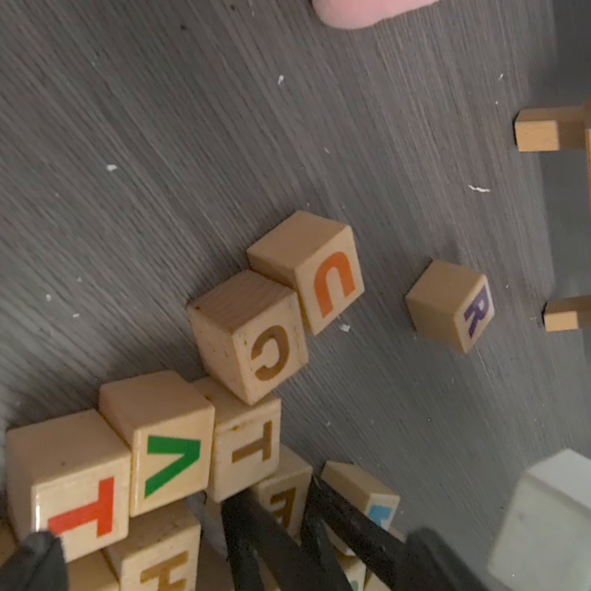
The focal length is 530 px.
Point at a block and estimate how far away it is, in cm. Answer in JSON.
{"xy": [247, 316], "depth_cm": 17.4}
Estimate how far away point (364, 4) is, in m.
0.17
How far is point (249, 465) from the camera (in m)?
0.19
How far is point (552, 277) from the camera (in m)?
0.38
